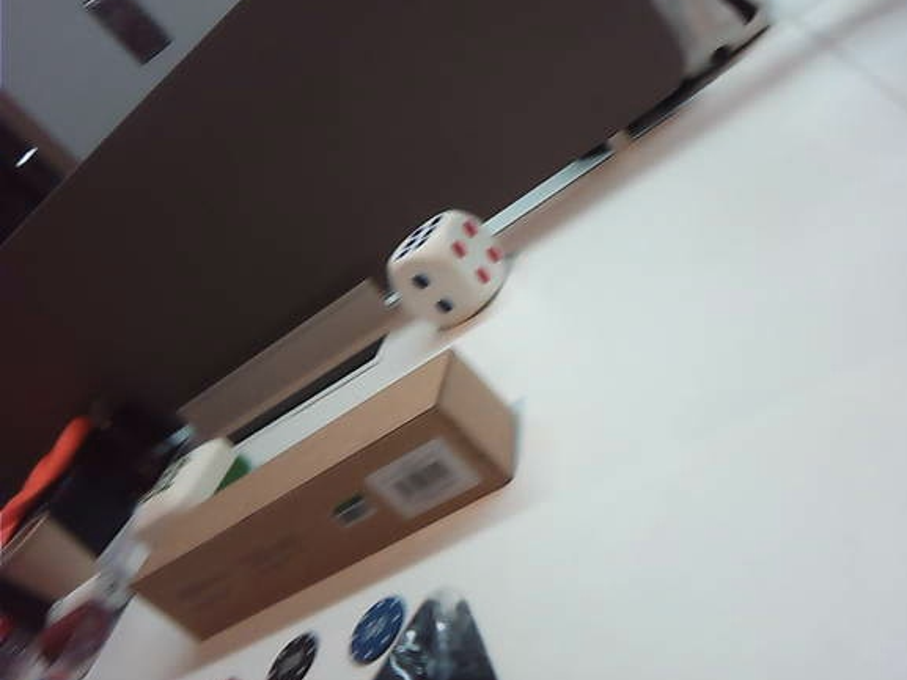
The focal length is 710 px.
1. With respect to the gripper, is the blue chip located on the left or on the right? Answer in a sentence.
The side of the gripper that the blue chip is on is the left.
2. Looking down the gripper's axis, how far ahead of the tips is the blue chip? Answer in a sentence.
The approach-axis offset between the TCP and the blue chip is 178 millimetres.
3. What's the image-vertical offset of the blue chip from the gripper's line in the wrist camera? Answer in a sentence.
The TCP, moving up or down in the tool frame to center on the blue chip, needs to go 259 millimetres down.
